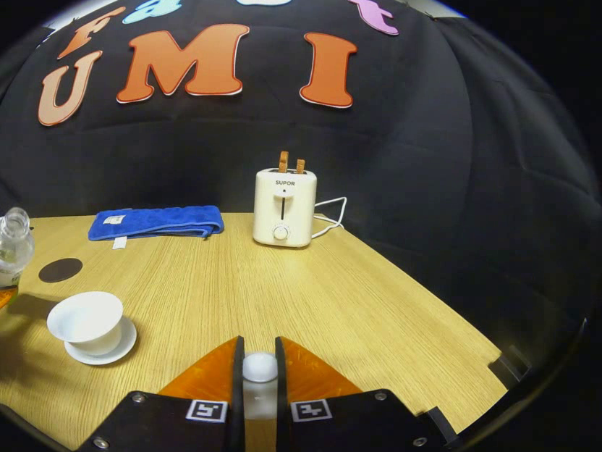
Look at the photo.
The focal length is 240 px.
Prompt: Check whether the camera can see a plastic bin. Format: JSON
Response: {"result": false}

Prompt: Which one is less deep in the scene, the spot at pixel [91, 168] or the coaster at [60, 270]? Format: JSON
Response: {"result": "coaster at [60, 270]"}

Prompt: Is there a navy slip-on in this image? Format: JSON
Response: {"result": false}

